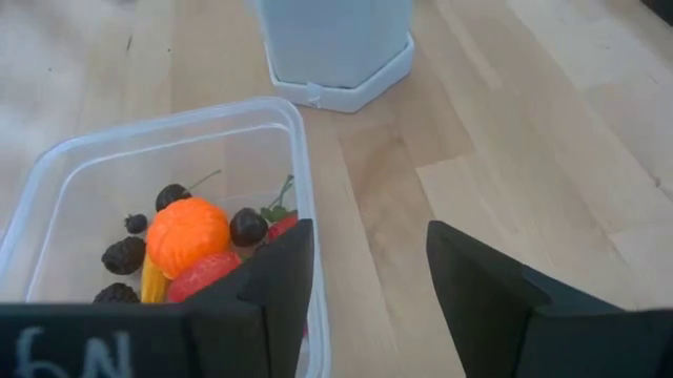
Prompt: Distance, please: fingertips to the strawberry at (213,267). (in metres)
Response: 0.11 metres

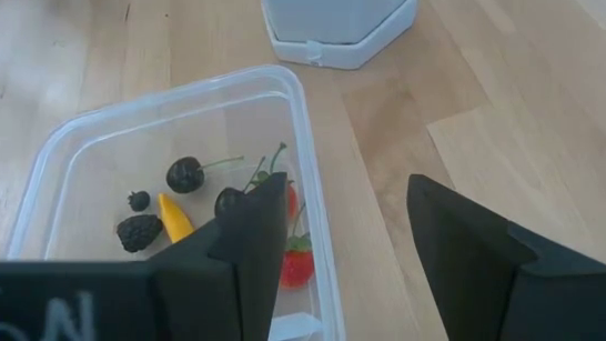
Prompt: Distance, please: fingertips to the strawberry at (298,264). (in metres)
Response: 0.10 metres

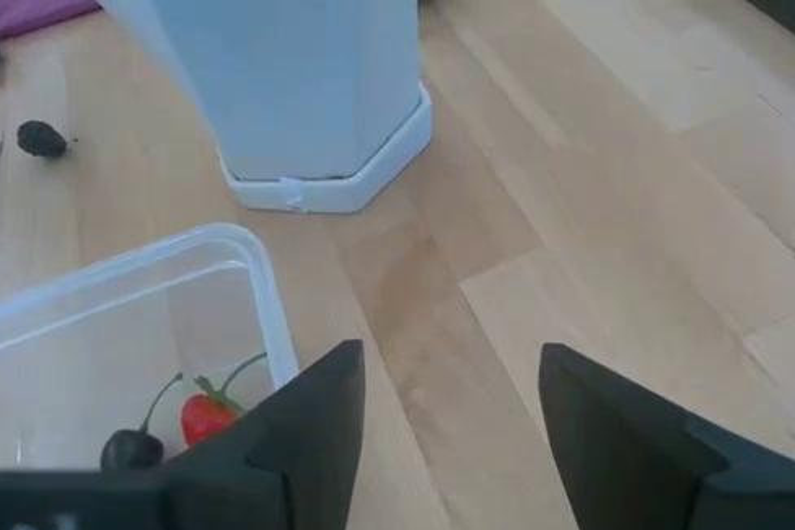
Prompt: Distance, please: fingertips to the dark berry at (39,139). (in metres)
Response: 0.35 metres

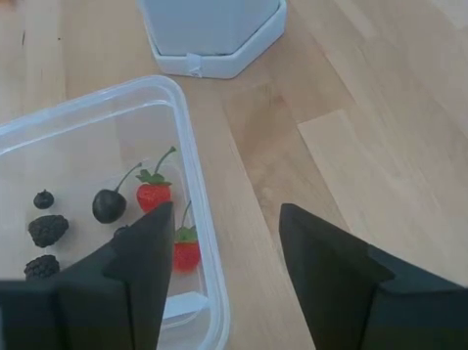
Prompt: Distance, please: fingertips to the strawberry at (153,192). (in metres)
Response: 0.12 metres

